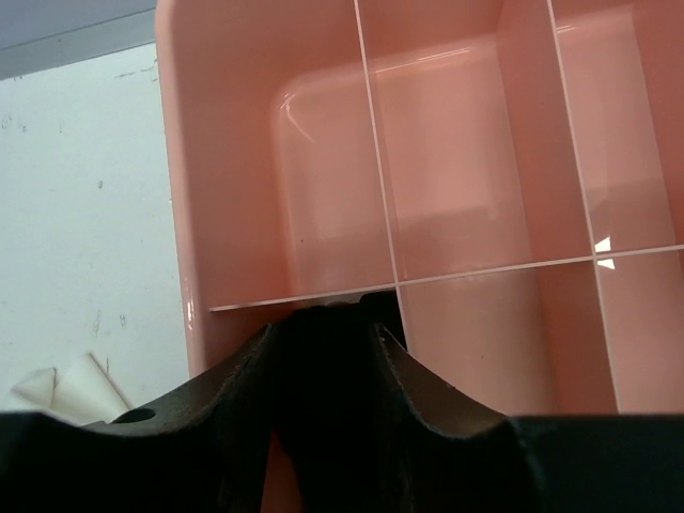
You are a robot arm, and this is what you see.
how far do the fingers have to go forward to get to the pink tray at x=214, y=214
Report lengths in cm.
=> 2.8 cm
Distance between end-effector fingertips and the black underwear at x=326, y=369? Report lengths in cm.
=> 3.4 cm
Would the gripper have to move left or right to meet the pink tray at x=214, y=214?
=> left
